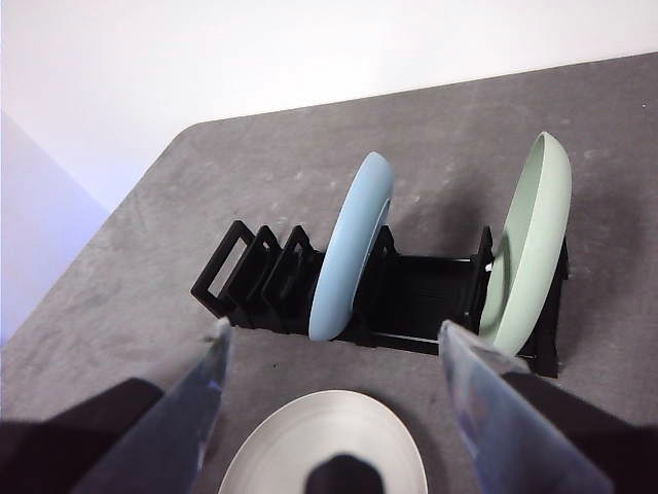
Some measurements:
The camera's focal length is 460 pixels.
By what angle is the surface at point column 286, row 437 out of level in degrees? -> 38°
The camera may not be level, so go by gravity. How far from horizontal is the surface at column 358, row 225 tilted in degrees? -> 84°
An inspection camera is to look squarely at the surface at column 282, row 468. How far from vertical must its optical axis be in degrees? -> 17°
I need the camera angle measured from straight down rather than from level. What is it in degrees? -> 47°
